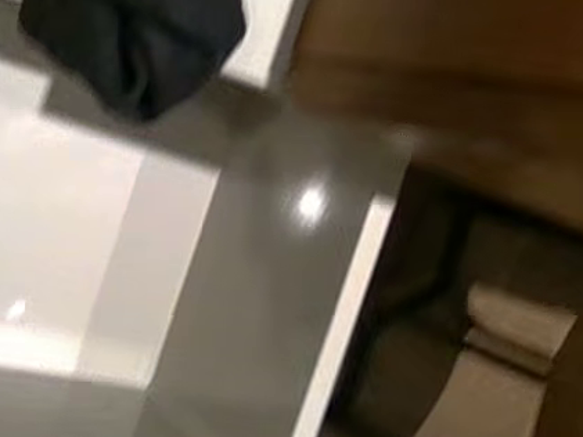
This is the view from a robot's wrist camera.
Estimate the camera's range to point (482,33). I need it in cm.
26.7 cm from the camera.
What is the distance between the camera and point (501,64)? I need it in cm.
It's roughly 25.9 cm from the lens.
Would you say point (2,429) is behind point (209,24), depth-wise, from the camera's view?
yes
